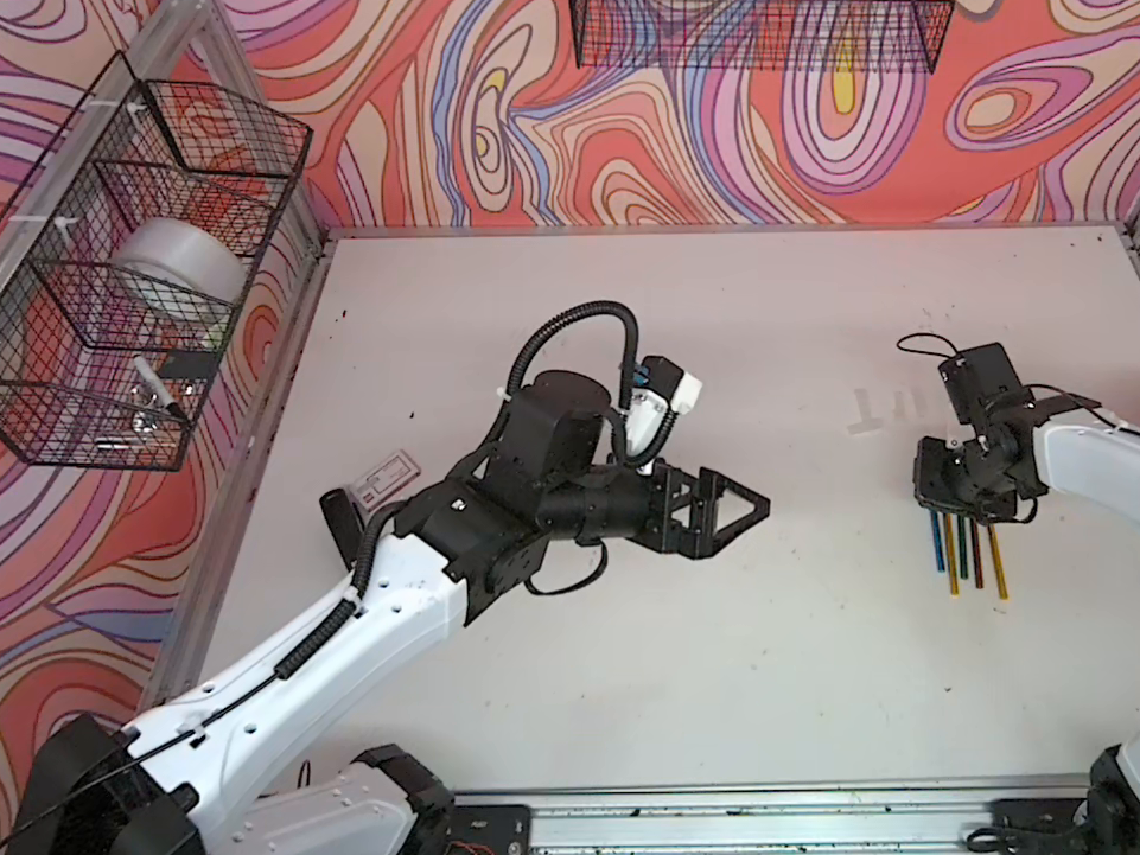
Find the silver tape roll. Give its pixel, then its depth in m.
(192, 274), 0.739 m
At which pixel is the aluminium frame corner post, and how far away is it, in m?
(311, 223), 1.223 m
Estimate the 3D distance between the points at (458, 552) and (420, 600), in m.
0.04
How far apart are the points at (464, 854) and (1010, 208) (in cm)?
103.6
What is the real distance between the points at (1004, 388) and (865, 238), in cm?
49.0
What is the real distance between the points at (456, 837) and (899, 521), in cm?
52.2
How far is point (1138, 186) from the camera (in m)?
1.23
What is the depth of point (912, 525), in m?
0.94
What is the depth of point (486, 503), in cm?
58.1
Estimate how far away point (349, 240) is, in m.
1.25
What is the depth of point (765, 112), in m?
1.13
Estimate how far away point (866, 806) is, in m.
0.78
